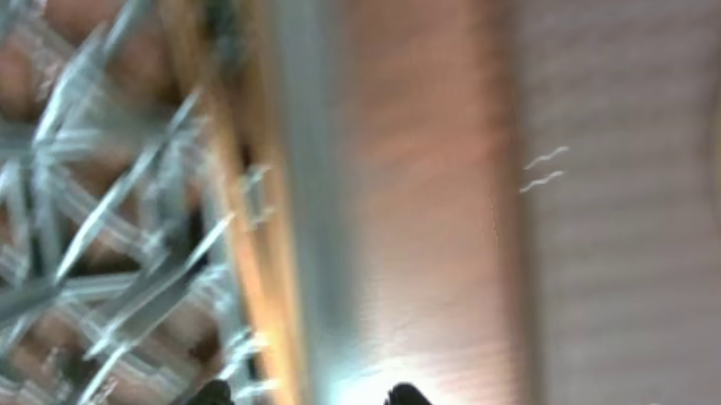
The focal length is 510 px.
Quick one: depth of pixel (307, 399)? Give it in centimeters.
20.9 cm

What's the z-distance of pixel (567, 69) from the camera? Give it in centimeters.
22.1 cm

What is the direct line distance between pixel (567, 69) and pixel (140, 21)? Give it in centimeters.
17.3 cm

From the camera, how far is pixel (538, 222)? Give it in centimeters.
22.3 cm

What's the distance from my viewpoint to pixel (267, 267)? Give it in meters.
0.204 m

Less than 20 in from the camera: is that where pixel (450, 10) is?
yes

